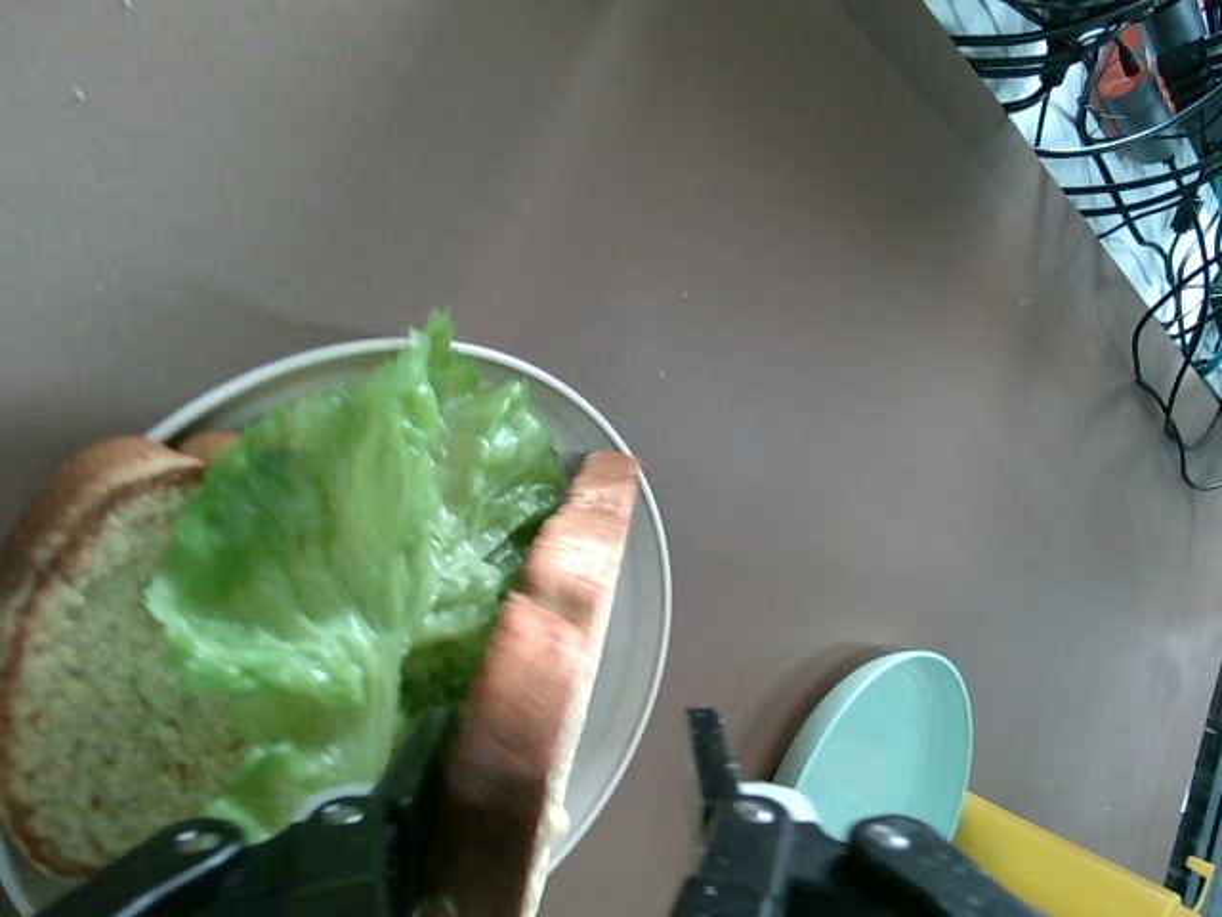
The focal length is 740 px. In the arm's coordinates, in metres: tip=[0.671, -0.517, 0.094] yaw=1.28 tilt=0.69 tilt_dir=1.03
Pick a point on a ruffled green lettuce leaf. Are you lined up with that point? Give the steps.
Ruffled green lettuce leaf: at (342, 553)
Spot straight below the gripper: (471, 665)
Gap right in the picture ≈ -0.028 m
Gap up in the picture ≈ 0.039 m
Picture right, in the arm's axes = (cos(yaw), sin(yaw)) = (cos(1.28), sin(1.28)) = (0.287, 0.958)
Picture up, in the arm's axes = (-sin(yaw), cos(yaw)) = (-0.958, 0.287)
Move = gap right × picture right + gap up × picture up = -0.028 × (0.287, 0.958) + 0.039 × (-0.958, 0.287) = (-0.045, -0.016) m
New position = tip + move = (0.671, -0.517) + (-0.045, -0.016) = (0.626, -0.533) m
Length of the move = √((-0.045)² + (-0.016)²) = 0.048 m
Lined up (within 0.02 m)? 0.048 ≥ 0.02, so no
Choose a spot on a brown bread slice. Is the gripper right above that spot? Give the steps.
Brown bread slice: at (94, 650)
Spot straight below the gripper: (471, 665)
Gap right in the picture ≈ -0.079 m
Gap up in the picture ≈ 0.028 m
Picture right, in the arm's axes = (cos(yaw), sin(yaw)) = (cos(1.28), sin(1.28)) = (0.287, 0.958)
Picture up, in the arm's axes = (-sin(yaw), cos(yaw)) = (-0.958, 0.287)
Move = gap right × picture right + gap up × picture up = -0.079 × (0.287, 0.958) + 0.028 × (-0.958, 0.287) = (-0.049, -0.068) m
New position = tip + move = (0.671, -0.517) + (-0.049, -0.068) = (0.622, -0.585) m
Length of the move = √((-0.049)² + (-0.068)²) = 0.084 m
Lined up (within 0.02 m)? 0.084 ≥ 0.02, so no
